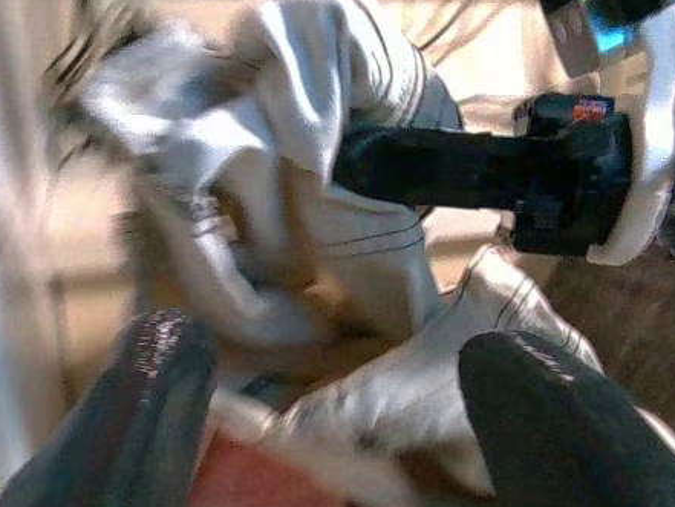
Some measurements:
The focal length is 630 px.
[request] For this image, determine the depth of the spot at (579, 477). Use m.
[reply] 0.068 metres
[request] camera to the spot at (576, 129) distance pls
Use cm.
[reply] 22.4 centimetres
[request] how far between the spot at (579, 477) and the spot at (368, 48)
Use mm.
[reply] 187 millimetres
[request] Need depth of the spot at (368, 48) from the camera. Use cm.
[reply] 22.7 centimetres
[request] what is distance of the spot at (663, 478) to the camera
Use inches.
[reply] 2.5 inches
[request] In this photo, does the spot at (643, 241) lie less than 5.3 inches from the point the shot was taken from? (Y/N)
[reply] N
